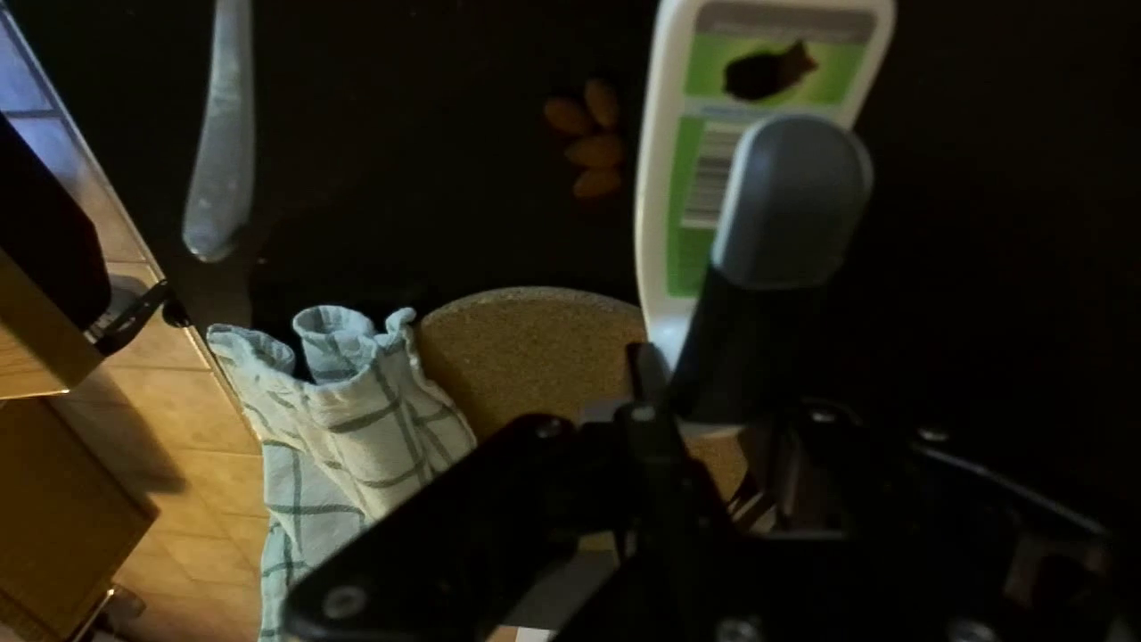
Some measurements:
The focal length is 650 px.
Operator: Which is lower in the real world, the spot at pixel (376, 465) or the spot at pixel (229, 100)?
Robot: The spot at pixel (376, 465)
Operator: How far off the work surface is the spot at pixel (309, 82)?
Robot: 0.0 cm
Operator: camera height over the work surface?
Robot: 21.1 cm
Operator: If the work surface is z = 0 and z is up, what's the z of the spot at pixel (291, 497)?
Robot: 1.9 cm
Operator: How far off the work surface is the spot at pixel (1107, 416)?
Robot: 0.0 cm
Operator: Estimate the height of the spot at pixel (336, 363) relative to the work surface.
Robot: 2.0 cm
